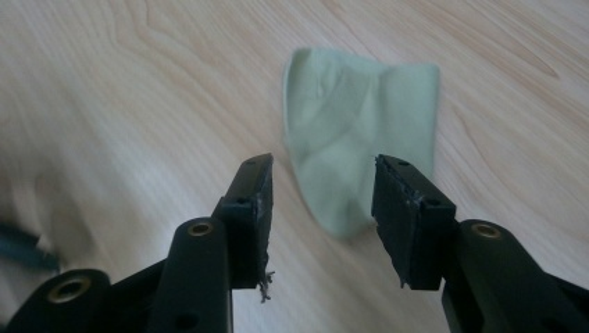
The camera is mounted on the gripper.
**Question:** Which is nearest the camera out of point <342, 235> and point <461, 246>?
**Answer:** point <461, 246>

**Question:** What's the distance from my viewpoint to point <295, 242>? A rough figure will do.
**Answer:** approx. 16 cm

**Question:** If I'm looking through this camera, how far away is point <313, 57>? A rough figure will do.
**Answer:** approx. 20 cm

**Question:** I'm checking: point <374, 143> further than 41 cm from the camera? True or false?
**Answer:** false

